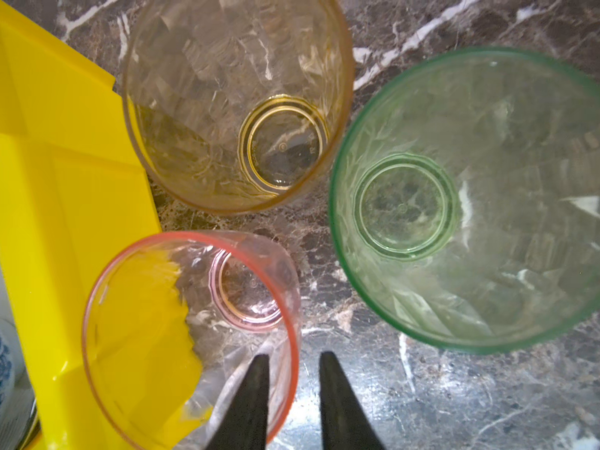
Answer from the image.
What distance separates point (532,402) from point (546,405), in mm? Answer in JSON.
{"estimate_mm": 7}

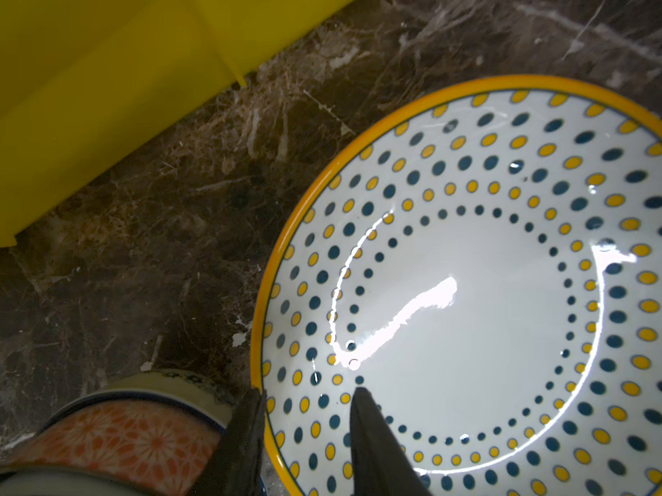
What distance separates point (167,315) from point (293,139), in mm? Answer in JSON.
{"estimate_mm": 124}

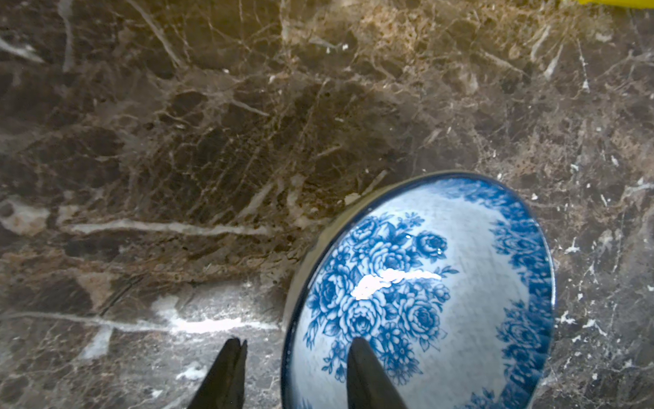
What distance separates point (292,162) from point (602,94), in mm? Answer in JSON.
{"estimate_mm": 224}

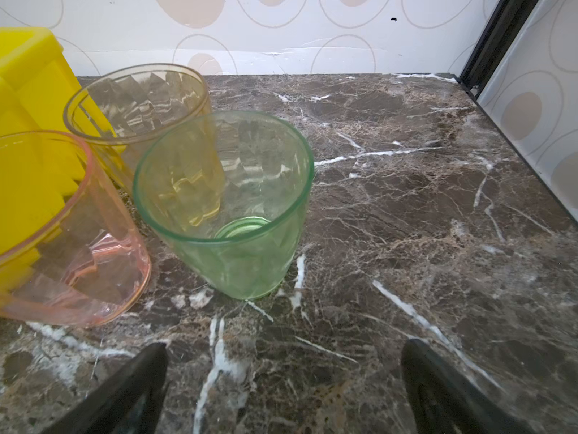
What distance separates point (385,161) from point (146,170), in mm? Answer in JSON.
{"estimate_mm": 217}

